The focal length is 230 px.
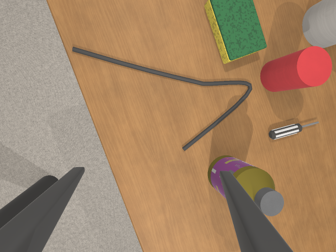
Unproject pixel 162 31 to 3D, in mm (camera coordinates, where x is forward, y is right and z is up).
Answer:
(364, -9, 149)

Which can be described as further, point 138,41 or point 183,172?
point 183,172

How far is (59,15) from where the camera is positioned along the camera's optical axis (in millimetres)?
337

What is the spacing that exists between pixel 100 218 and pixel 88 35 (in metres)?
0.896

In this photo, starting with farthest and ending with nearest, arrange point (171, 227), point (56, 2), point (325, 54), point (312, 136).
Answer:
1. point (312, 136)
2. point (171, 227)
3. point (56, 2)
4. point (325, 54)

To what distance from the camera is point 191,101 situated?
0.378 m

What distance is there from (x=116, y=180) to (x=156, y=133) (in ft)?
0.319

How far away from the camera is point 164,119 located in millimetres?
373

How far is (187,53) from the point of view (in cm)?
37.3

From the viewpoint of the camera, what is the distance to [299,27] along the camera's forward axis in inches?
15.85

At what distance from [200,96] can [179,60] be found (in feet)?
0.218

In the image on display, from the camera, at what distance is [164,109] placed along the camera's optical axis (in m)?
0.372

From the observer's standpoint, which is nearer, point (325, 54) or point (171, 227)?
point (325, 54)

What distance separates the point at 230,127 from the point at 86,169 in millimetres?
789

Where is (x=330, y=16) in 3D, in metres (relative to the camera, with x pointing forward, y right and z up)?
(0.348, 0.246, 0.166)

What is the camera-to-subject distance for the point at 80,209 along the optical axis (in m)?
1.010

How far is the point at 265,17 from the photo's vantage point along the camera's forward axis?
391 millimetres
